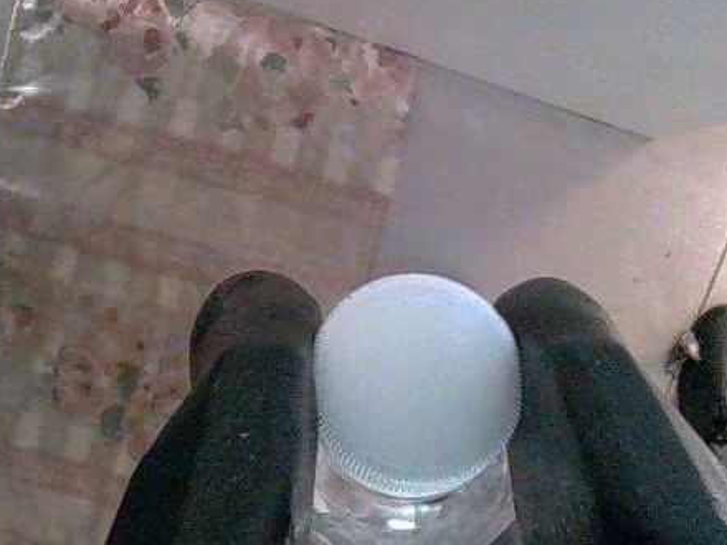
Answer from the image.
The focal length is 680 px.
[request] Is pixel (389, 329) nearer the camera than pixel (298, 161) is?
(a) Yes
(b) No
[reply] a
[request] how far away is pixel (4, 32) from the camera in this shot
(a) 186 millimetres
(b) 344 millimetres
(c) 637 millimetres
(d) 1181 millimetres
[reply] c
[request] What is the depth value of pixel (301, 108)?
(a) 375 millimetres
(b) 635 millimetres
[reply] b
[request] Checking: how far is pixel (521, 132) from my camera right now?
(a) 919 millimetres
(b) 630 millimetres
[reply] b
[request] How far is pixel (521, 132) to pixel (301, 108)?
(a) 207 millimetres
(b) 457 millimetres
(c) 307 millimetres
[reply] a
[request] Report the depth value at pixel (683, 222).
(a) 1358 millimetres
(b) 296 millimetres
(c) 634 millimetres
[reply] c
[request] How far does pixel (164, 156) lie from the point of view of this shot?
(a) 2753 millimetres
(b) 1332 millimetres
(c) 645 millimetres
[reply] c
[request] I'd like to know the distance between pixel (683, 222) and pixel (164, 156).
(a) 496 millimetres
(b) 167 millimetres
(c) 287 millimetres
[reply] a
